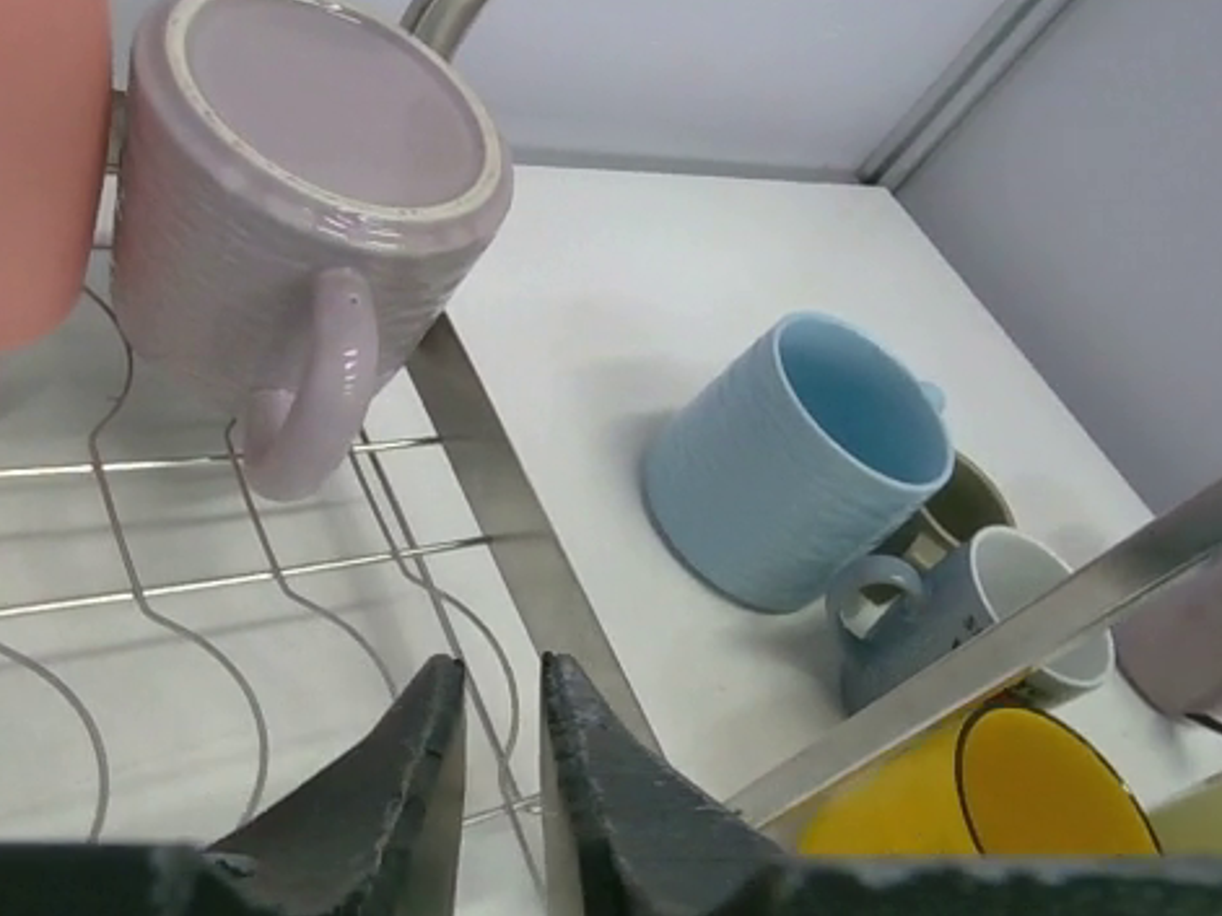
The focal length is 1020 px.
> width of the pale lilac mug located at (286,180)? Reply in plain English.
My estimate is 9.1cm.
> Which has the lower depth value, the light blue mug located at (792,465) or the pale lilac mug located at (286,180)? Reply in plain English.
The pale lilac mug is in front.
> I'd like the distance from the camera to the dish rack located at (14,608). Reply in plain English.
27.7cm or so.
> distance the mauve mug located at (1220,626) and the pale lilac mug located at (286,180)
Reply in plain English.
I'd say 48.9cm.
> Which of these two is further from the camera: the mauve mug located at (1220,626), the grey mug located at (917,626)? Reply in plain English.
The mauve mug.
